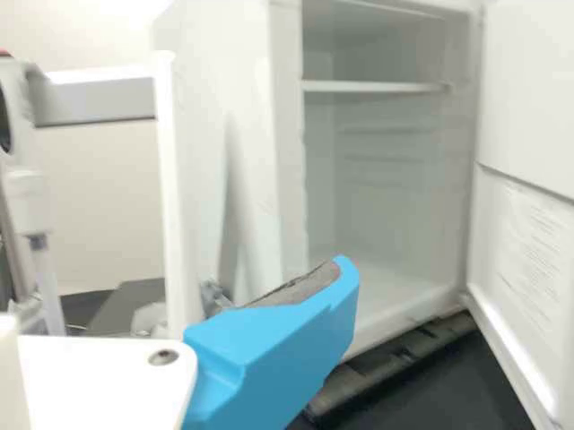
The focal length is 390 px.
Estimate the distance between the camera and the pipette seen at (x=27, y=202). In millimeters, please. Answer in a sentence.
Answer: In camera coordinates, the pipette seen at (x=27, y=202) has a depth of 362 mm.
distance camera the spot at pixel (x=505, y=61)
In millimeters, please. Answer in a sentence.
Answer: The estimated depth of the spot at pixel (x=505, y=61) from the camera is 421 mm.
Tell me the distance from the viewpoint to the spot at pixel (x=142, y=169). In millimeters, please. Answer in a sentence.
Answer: The spot at pixel (x=142, y=169) sits 1188 mm from the camera.
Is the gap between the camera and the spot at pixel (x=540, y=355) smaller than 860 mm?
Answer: yes
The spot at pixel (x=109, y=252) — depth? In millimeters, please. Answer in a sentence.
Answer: From the lens, the spot at pixel (x=109, y=252) is about 1252 mm away.
